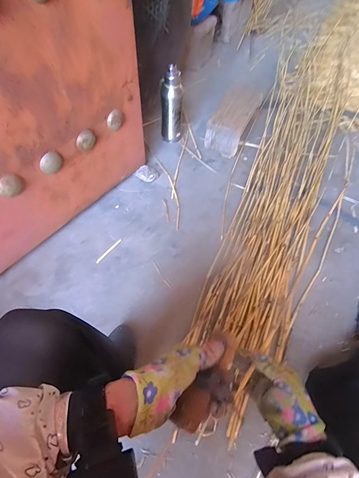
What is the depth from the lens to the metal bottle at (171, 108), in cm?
112.5
